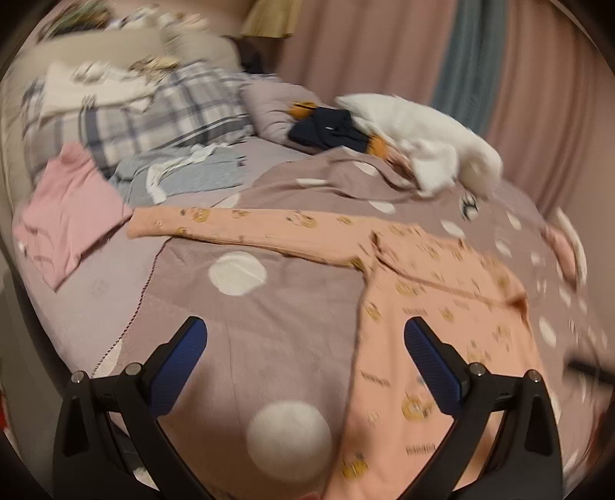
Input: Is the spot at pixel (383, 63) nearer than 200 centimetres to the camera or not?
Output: Yes.
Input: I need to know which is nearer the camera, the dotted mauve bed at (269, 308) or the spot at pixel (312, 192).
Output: It looks like the dotted mauve bed at (269, 308) is nearer.
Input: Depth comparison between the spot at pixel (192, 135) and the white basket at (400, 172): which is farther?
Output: The camera can't see the white basket from here.
